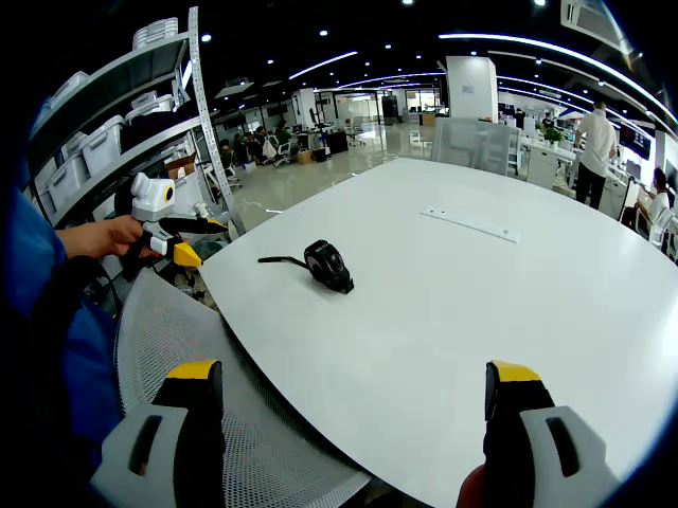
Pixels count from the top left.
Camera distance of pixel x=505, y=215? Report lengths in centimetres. 56.3
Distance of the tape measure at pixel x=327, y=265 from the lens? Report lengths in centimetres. 41.7
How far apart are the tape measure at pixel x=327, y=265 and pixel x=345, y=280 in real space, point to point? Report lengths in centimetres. 4.7
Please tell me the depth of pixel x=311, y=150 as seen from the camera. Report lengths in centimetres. 455.9
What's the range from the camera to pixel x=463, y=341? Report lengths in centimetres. 30.2
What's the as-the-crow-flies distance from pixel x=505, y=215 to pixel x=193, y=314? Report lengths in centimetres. 83.9
